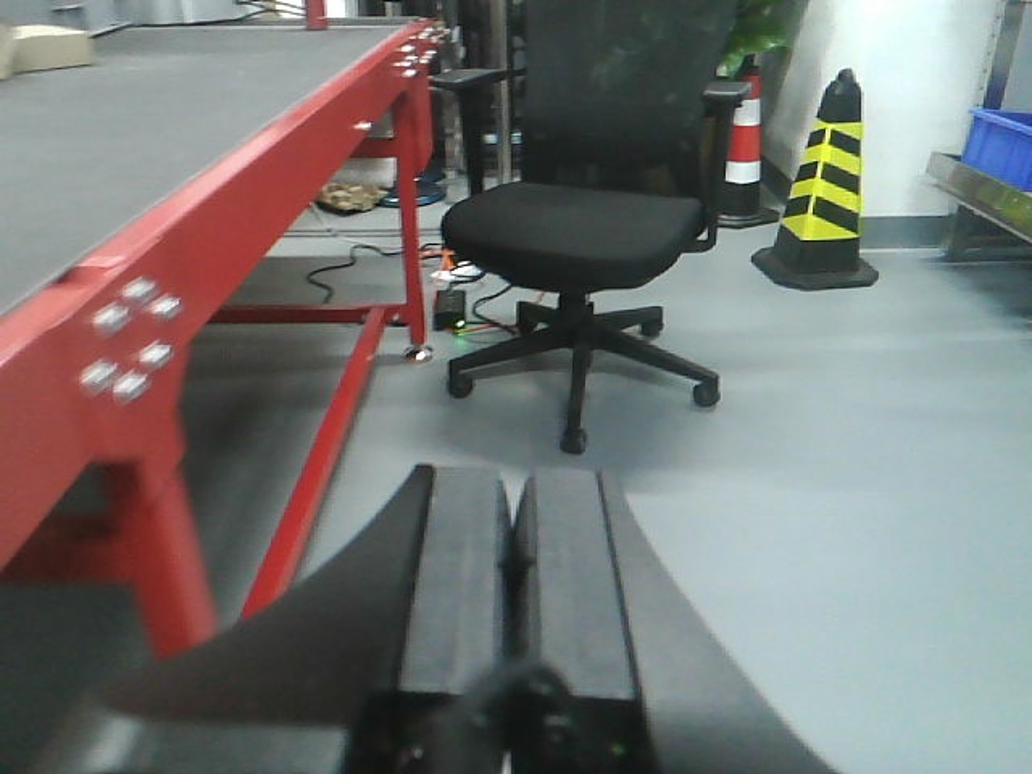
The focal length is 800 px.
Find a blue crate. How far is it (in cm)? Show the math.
Location: (997, 149)
Endpoints: (996, 176), (1002, 112)
Size in pixels = √((1002 - 996)² + (176 - 112)²) = 64 px
Actual size ≈ 17.0 cm
Distance from the camera = focal length · actual size / size in pixels = 800 · 17.0 / 64 = 212.5 cm
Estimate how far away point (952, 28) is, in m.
2.359
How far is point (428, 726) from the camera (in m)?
0.073
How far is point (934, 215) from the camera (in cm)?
258.4
